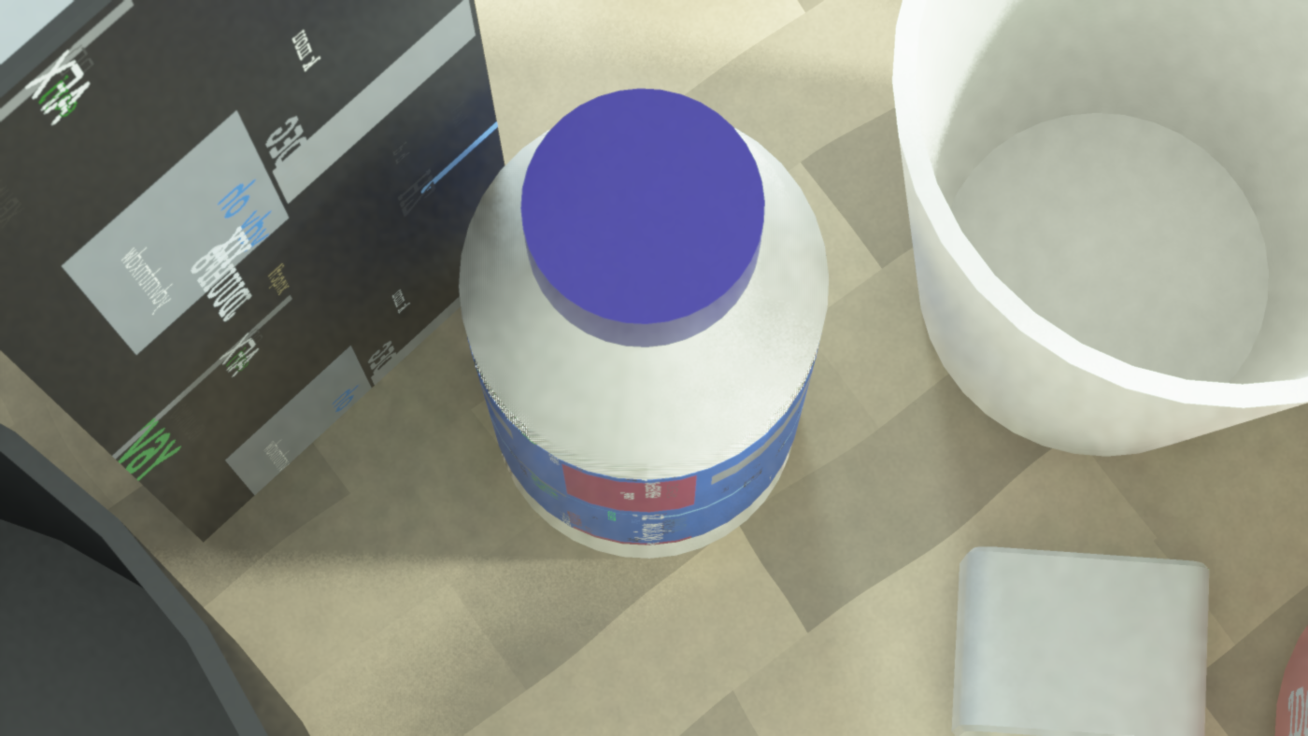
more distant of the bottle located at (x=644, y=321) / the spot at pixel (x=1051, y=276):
the spot at pixel (x=1051, y=276)
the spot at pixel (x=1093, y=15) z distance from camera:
435 mm
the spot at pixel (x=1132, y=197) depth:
468 mm
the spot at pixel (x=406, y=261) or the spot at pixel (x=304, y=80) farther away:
the spot at pixel (x=406, y=261)
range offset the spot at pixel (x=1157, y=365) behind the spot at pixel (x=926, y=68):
76 mm
